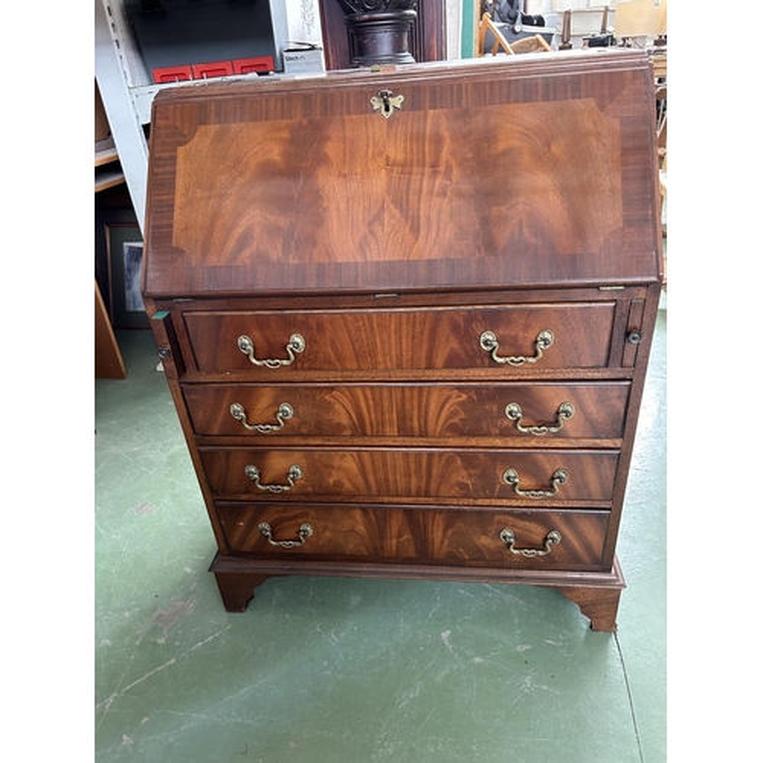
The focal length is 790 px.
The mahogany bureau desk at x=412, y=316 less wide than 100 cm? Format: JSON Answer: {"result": true}
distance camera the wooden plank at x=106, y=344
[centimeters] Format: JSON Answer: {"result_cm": 240.5}
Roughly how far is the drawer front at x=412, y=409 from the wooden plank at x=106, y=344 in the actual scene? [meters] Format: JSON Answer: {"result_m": 1.424}
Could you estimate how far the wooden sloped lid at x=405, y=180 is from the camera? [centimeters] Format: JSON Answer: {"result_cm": 120.4}
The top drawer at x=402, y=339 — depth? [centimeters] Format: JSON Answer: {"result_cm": 123.7}
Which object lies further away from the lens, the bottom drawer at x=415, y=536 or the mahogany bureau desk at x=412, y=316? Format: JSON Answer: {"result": "bottom drawer"}
